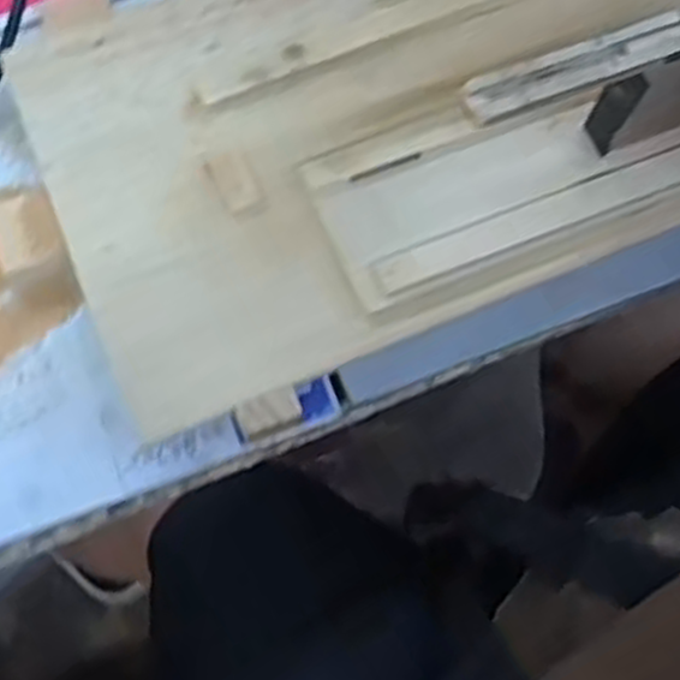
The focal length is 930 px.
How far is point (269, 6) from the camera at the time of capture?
1.499 feet

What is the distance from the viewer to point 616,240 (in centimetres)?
44.4

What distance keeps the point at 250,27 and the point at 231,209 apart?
0.103 metres

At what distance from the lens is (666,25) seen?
1.207 feet

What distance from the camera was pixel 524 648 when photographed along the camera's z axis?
1.343ft

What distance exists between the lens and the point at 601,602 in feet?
1.328

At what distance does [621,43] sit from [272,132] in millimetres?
157

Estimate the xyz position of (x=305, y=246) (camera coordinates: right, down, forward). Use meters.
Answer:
(-0.016, -0.042, 0.414)

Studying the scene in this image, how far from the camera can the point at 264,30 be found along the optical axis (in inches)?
17.71

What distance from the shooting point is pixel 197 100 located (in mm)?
434

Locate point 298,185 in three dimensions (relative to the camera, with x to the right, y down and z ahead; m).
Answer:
(-0.019, -0.071, 0.419)

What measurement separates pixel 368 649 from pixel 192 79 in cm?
29.5

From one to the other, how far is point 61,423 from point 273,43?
0.208 metres

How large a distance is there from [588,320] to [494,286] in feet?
0.241

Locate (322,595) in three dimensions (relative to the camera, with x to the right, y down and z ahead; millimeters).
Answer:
(-10, 130, 502)

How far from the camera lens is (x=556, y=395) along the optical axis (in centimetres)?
67.2

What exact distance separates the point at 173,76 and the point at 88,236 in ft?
0.301

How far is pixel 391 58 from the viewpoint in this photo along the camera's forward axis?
44.8cm

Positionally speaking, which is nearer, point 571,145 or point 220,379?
point 220,379
